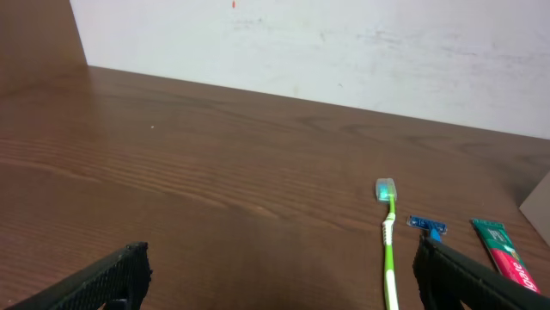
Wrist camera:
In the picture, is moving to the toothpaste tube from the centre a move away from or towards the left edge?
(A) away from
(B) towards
(A)
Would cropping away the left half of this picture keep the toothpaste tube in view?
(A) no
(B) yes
(B)
